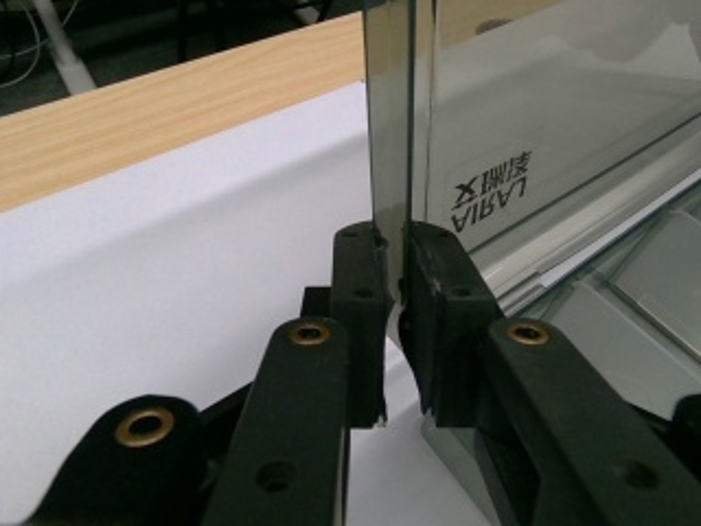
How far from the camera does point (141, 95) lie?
27.5 centimetres

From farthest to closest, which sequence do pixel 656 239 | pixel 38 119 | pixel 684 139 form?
pixel 38 119
pixel 684 139
pixel 656 239

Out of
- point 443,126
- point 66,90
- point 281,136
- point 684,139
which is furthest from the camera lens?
point 66,90

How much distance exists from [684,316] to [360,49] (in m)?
0.25

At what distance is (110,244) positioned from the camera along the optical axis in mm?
183

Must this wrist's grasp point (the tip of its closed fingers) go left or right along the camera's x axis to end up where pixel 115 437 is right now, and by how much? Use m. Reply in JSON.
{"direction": "left", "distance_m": 0.040}

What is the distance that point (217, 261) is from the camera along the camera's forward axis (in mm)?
180

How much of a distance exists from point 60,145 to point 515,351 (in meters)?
0.26

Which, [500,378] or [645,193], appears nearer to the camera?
[500,378]

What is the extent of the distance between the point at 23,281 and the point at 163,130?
0.387 ft

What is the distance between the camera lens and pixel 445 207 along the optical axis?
0.398 ft

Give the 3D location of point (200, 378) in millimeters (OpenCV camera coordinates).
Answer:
(-48, 37, 152)

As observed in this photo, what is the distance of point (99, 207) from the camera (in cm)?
19.4

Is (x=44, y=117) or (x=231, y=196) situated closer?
(x=231, y=196)

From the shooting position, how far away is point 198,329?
0.16 meters

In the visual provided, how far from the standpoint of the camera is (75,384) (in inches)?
5.86

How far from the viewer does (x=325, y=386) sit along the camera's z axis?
62mm

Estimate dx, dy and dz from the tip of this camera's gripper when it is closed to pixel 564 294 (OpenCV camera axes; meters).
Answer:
(0.042, 0.006, 0.008)

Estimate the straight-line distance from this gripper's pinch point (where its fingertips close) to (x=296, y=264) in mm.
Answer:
77

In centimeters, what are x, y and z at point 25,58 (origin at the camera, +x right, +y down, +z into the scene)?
(-92.7, -58.4, 136.2)

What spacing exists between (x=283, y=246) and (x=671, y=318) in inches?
5.59

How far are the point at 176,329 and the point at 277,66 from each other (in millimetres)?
202

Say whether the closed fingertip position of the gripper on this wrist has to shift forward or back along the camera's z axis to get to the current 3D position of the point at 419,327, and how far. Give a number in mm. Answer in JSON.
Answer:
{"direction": "back", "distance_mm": 19}

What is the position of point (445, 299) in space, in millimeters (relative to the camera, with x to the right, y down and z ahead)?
(16, 6, 81)

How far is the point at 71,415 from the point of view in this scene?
5.64 inches

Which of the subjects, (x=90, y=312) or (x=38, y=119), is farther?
(x=38, y=119)

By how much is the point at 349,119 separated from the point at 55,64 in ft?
4.81
